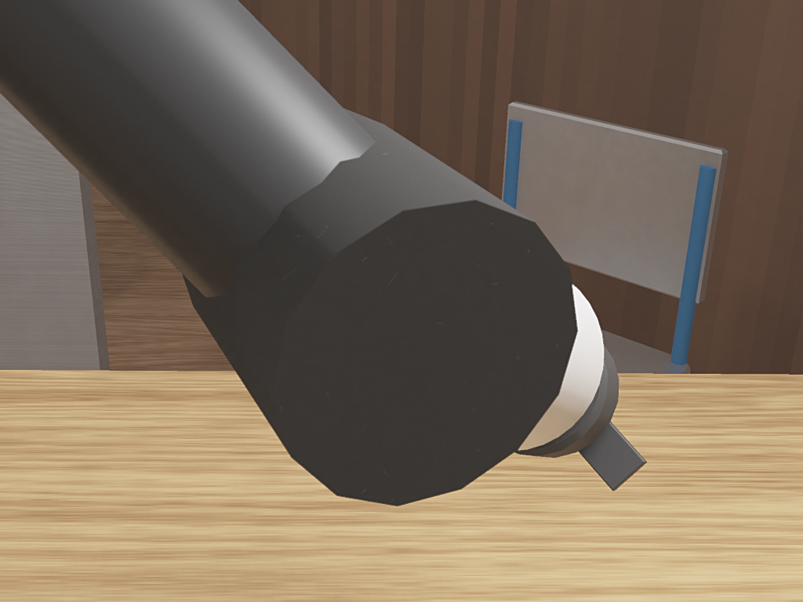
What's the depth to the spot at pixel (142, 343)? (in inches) ~113.2 inches.
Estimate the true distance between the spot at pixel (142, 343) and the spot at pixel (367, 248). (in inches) ~108.1 inches.
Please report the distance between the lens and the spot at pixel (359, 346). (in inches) ~9.1 inches.
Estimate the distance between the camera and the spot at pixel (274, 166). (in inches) ~9.6 inches.
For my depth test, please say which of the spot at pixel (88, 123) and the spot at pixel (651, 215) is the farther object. The spot at pixel (651, 215).
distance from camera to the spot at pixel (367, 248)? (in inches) ~8.7 inches.
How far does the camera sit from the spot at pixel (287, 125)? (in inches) ~9.7 inches.
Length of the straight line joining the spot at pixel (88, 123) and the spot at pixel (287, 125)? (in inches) ~1.8 inches.
